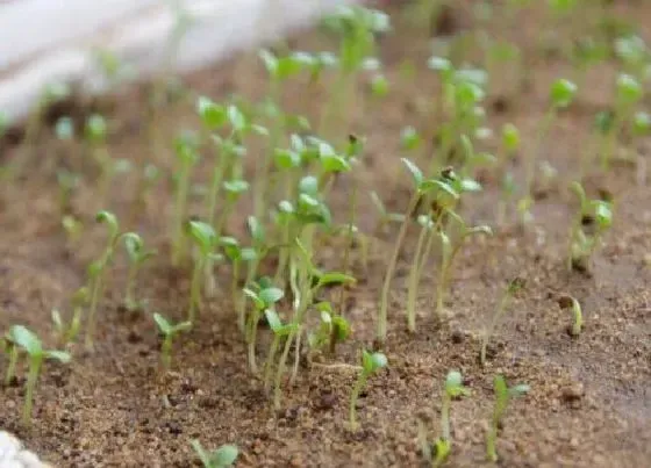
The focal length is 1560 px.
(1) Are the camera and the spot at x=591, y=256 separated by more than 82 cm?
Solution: Nope.
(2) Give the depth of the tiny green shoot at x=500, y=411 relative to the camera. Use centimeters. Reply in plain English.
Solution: Maybe 34.1 cm.
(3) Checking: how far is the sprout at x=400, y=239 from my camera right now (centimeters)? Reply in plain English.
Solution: About 37.3 cm from the camera.
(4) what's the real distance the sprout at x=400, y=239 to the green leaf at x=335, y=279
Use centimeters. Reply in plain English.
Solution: That's roughly 2.4 cm.
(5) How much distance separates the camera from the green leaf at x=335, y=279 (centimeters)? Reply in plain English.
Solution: Around 35.7 cm.
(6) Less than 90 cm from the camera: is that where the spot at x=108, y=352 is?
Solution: Yep.
